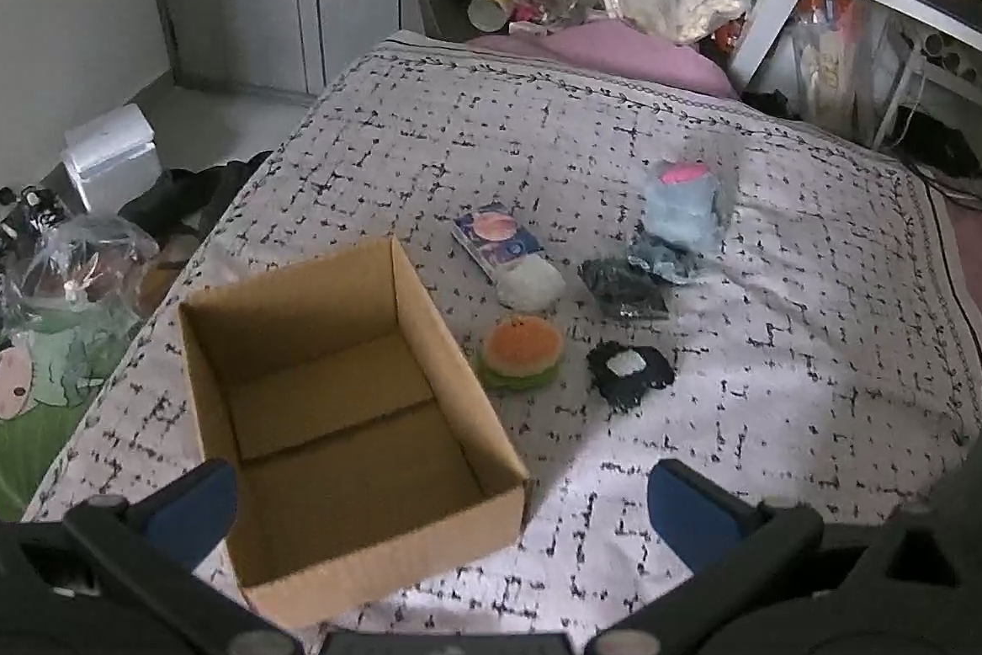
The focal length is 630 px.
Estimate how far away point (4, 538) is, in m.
0.069
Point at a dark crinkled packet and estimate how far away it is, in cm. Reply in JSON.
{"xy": [623, 286], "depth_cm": 47.2}
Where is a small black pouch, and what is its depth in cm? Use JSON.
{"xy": [630, 373], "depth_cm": 42.6}
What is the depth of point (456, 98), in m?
0.688
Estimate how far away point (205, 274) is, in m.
0.510
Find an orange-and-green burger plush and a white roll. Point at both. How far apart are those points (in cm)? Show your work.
Orange-and-green burger plush: pixel (521, 354), depth ≈ 43.8 cm
White roll: pixel (531, 286), depth ≈ 48.6 cm
Difference in the image plane ≈ 5.1 cm
Depth difference = 48.6 − 43.8 = 4.8 cm
Distance = √(difference in the image plane² + depth difference²) = √(5.1² + 4.8²) = 7.0 cm
